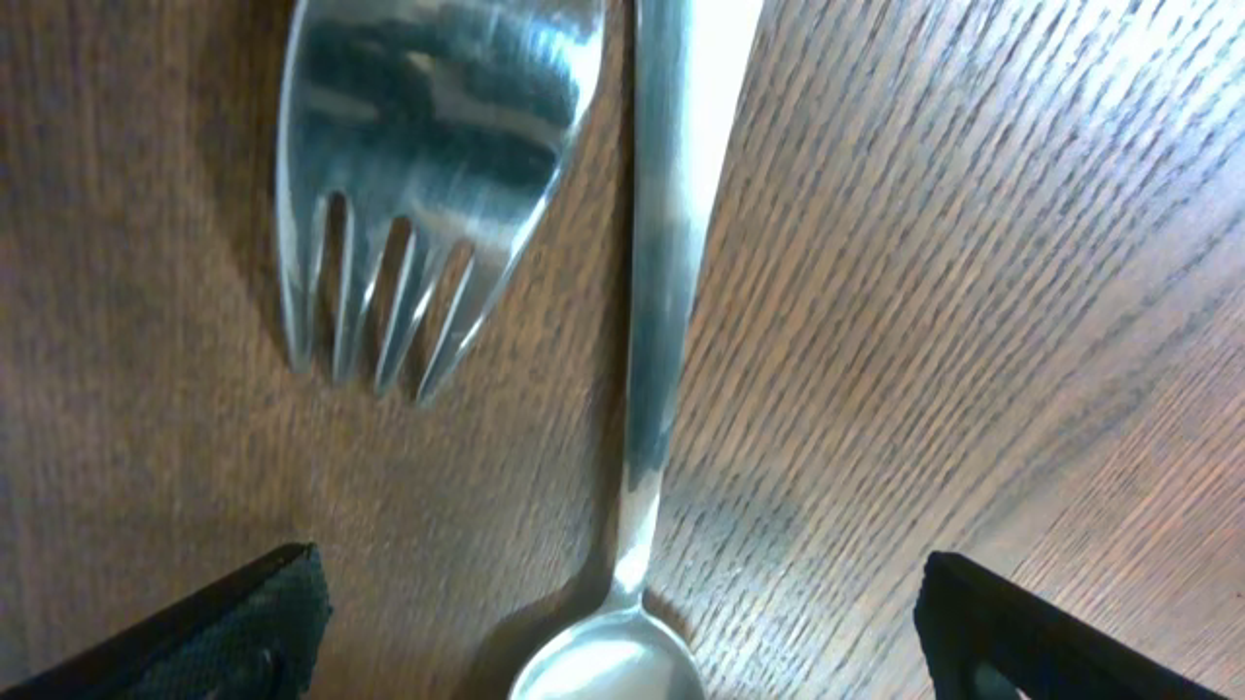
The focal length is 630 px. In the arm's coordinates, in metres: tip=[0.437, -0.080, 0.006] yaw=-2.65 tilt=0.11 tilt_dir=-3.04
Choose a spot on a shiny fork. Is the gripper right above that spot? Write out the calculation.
Shiny fork: at (438, 88)
Where the gripper would land: (610, 534)
Error right in the picture: about -0.019 m
Error up in the picture: about 0.068 m
Picture right, in the arm's axes = (cos(yaw), sin(yaw)) = (cos(-2.65), sin(-2.65)) = (-0.882, -0.472)
Picture up, in the arm's axes = (-sin(yaw), cos(yaw)) = (0.472, -0.882)
Move = error right * picture right + error up * picture up = -0.019 * (-0.882, -0.472) + 0.068 * (0.472, -0.882) = (0.049, -0.051) m
New position = tip + move = (0.437, -0.080) + (0.049, -0.051) = (0.486, -0.131) m
Distance to move = sqrt(0.049^2 + (-0.051)^2) = 0.071 m
Lined up (within 0.02 m)? 0.071 >= 0.02, so no
